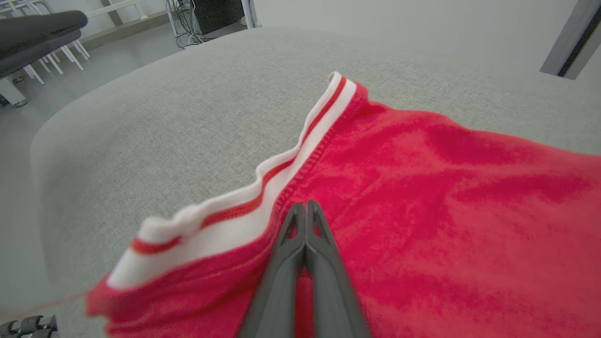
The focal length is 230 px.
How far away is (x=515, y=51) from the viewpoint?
49.2 cm

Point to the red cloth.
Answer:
(446, 197)

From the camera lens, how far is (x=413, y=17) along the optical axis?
0.610 metres

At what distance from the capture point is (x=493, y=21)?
0.490 meters

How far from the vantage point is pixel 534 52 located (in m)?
0.462

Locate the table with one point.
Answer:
(164, 118)

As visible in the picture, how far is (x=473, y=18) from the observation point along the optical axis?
1.694 feet

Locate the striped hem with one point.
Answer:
[301,160]

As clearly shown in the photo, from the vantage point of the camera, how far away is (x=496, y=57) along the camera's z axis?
0.522 metres

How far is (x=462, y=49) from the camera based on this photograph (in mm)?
564
